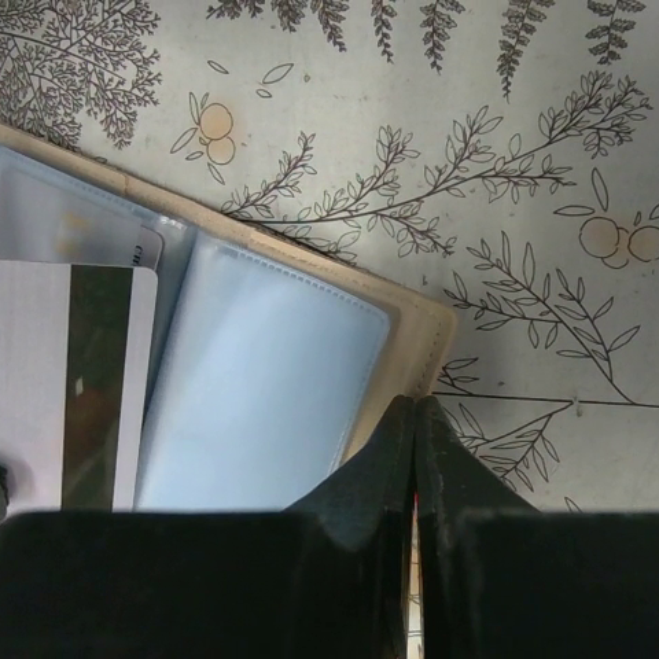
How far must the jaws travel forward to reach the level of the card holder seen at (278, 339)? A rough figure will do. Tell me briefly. 2 cm more.
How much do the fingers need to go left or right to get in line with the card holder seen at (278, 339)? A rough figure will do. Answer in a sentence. My estimate is 4 cm to the left.
